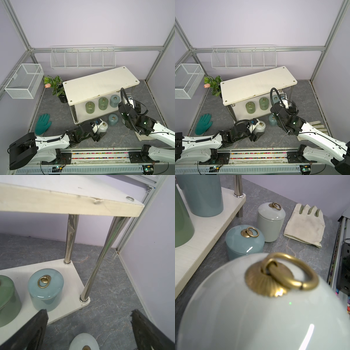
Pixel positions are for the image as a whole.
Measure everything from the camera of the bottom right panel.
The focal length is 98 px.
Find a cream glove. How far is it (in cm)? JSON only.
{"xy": [305, 225], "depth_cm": 37.1}
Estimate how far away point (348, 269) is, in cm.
27.1
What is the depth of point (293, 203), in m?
0.48
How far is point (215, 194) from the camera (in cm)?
20.6
